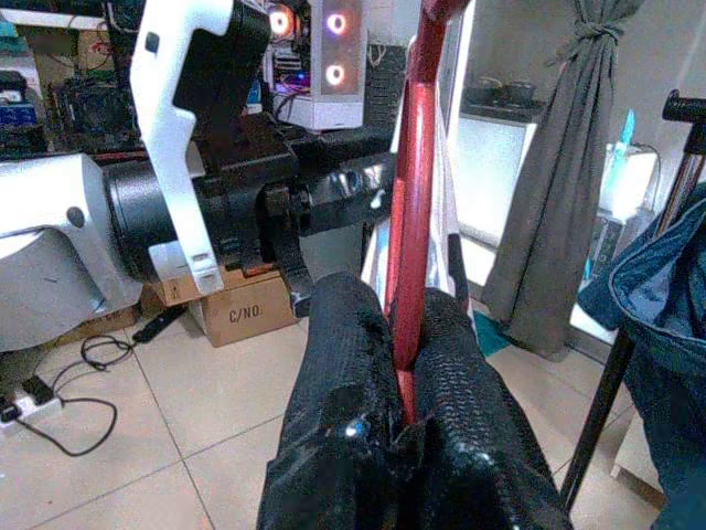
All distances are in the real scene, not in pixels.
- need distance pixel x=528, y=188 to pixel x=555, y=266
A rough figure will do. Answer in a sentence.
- Between pixel x=528, y=188 and pixel x=555, y=266, the distance is 0.23 metres.
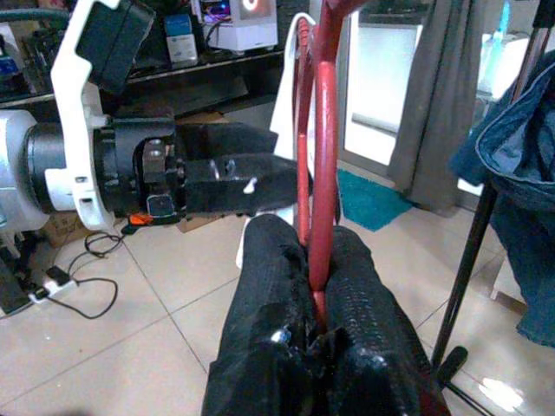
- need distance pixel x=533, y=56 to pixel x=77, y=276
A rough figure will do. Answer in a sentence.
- Between pixel x=533, y=56 and pixel x=77, y=276, the distance is 1.45 metres.
